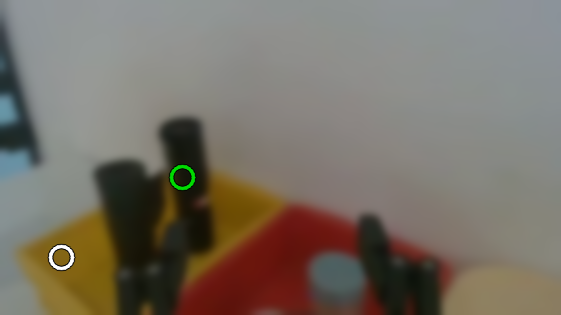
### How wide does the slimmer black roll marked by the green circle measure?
~0.04 m.

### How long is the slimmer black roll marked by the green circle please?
~0.16 m.

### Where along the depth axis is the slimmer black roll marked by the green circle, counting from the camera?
~0.44 m.

